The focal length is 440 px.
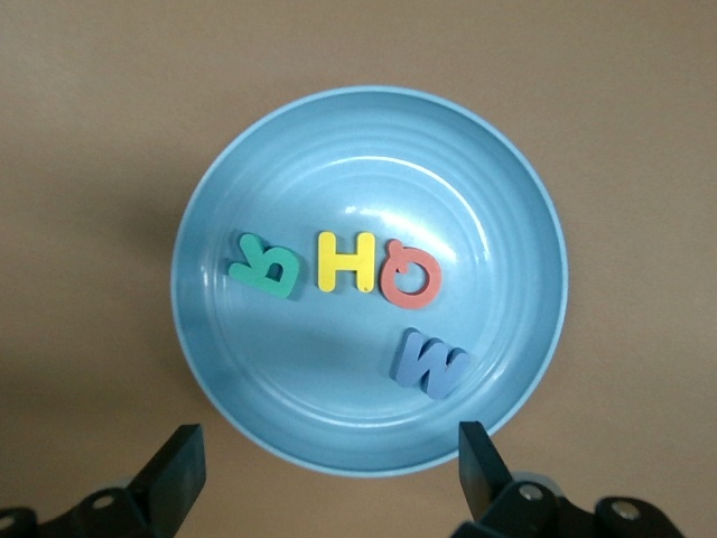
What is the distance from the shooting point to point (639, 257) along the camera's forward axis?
0.244m

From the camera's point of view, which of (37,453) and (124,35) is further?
(37,453)

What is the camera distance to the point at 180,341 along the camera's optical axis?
0.212 m

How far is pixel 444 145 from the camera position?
0.222 m

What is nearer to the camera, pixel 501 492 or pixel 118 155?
pixel 501 492

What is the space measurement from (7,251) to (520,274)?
27.4 cm

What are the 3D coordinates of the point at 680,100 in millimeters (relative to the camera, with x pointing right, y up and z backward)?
(174, 93, -234)

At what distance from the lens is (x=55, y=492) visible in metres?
0.247

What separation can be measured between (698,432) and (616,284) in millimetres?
108

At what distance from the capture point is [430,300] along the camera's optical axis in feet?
0.754

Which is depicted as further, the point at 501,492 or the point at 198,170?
the point at 198,170

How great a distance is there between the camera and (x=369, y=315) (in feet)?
0.779

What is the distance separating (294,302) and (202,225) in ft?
0.201

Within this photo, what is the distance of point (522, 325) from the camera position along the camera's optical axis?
0.233 metres

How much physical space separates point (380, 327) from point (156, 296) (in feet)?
0.405

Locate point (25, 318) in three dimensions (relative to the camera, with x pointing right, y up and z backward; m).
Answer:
(-0.183, -0.026, -0.233)

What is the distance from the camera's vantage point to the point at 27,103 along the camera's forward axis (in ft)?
0.719

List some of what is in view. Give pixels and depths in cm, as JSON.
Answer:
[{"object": "blue plate", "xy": [291, 168], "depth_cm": 22.3}]
